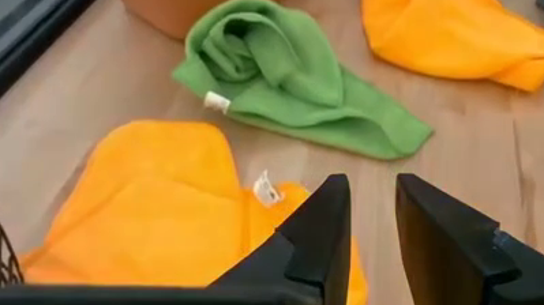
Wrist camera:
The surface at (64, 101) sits 448mm from the camera.
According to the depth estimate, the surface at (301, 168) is 385mm from the camera.
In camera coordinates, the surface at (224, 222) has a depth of 343mm.
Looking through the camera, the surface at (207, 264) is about 324mm away.
